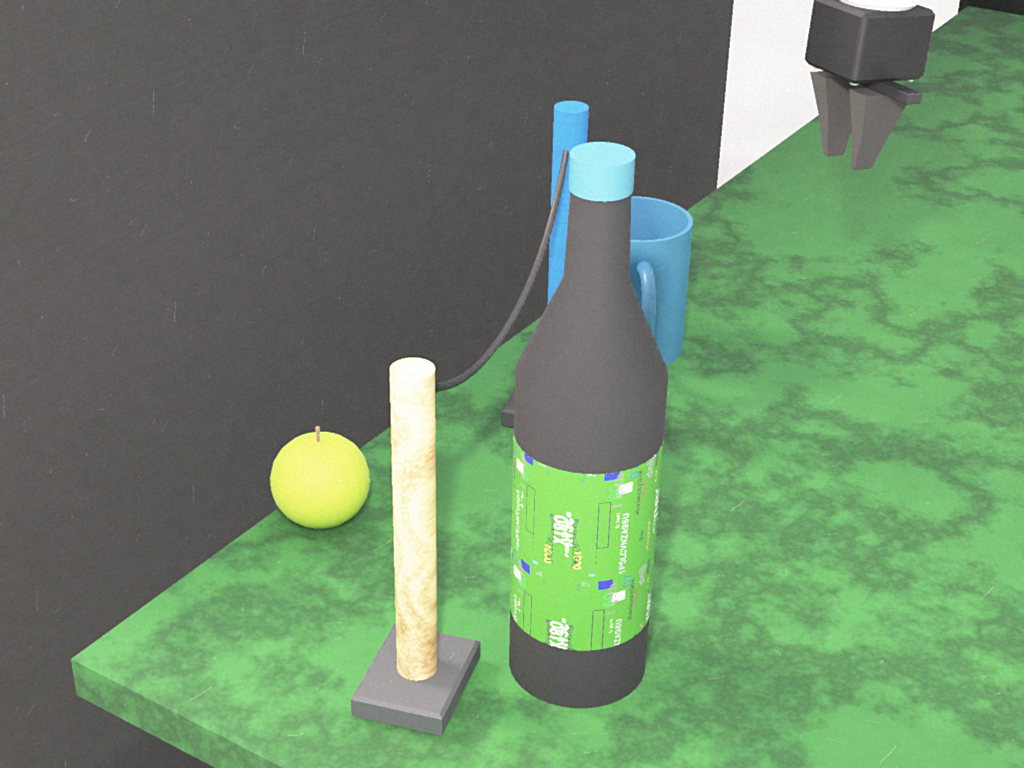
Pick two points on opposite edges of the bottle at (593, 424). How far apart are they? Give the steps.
Physical size: about 7.4 cm
Opposite edges: (514, 423), (663, 426)
Apparent size = sqrt((663 - 514)^2 + (426 - 423)^2) = 149 px
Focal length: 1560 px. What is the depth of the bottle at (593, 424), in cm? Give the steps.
Depth = focal length * physical size / apparent size = 1560 * 7.4 / 149 = 77.5 cm
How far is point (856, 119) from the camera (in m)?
0.872
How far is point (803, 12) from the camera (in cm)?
405.7
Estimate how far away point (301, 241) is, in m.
1.485
